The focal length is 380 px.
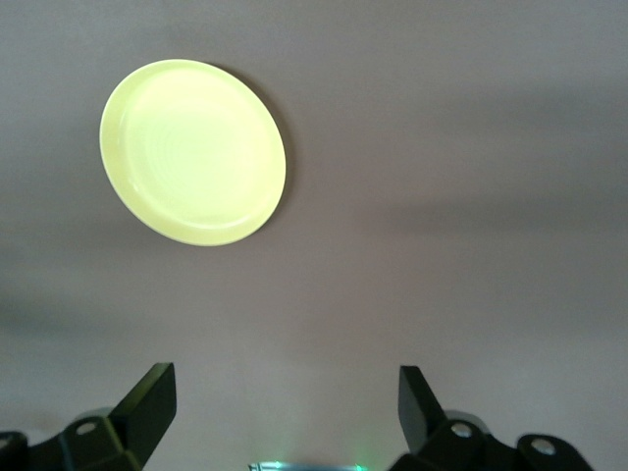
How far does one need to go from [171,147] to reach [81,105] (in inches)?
3.75

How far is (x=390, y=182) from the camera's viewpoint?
1.257 feet

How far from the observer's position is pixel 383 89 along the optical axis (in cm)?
34.5

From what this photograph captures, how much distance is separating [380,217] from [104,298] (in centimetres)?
36.1

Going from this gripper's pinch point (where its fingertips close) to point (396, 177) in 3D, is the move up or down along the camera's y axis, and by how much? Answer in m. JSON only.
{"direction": "up", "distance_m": 0.120}

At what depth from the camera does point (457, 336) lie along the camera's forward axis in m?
0.461

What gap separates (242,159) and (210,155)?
0.111 ft

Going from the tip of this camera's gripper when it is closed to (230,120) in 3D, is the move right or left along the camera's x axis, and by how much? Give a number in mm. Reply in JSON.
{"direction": "left", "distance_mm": 73}

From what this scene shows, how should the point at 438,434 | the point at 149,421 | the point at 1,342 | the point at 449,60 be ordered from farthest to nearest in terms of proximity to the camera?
the point at 1,342
the point at 449,60
the point at 149,421
the point at 438,434

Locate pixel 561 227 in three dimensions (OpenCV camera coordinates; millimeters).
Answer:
(253, -10, 389)

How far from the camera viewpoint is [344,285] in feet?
1.451

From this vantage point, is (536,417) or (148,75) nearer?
(148,75)

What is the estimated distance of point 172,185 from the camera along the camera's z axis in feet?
1.327

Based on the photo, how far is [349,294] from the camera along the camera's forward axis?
447 millimetres

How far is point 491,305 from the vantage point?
1.435 ft

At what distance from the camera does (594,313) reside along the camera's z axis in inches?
16.93

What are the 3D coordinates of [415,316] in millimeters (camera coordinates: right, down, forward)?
(118, 95, 453)

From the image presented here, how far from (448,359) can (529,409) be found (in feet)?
0.470

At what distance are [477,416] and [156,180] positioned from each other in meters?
0.510

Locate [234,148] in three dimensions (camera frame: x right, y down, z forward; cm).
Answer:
(-8.3, -8.9, 38.0)

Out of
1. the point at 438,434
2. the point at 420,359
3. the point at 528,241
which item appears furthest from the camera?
the point at 420,359

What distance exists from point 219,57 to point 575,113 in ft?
1.074

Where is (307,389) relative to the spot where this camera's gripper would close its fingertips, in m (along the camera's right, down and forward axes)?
(-0.001, 0.150, 0.358)

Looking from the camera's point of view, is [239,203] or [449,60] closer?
[449,60]

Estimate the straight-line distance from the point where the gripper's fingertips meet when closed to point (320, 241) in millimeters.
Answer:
262

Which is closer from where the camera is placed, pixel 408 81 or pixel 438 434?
pixel 438 434

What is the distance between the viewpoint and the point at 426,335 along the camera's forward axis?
46.4 cm
